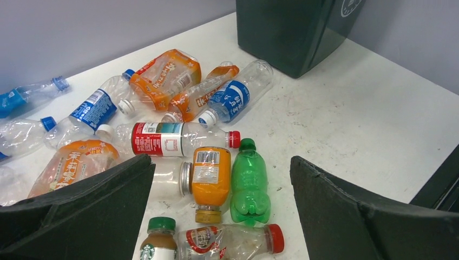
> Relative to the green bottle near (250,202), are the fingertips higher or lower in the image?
higher
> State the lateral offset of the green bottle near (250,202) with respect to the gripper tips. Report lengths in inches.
1.4 right
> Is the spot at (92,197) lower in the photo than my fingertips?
yes
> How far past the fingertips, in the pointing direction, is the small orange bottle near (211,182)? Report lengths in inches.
3.4
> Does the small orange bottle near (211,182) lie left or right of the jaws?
left
